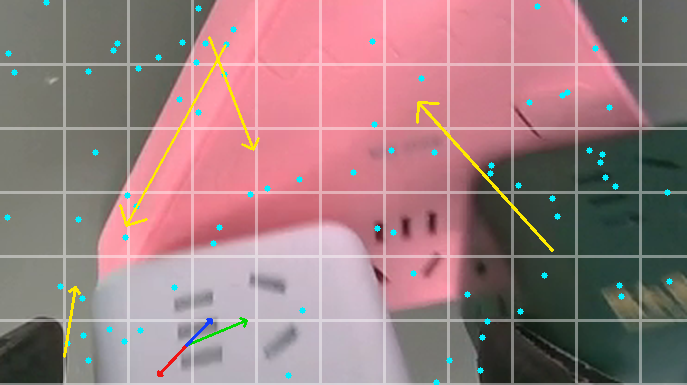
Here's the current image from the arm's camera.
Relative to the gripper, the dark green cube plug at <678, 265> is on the right.
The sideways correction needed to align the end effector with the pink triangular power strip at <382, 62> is 0.9 inches to the right.
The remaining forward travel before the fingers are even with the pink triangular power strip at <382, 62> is 1.3 inches.
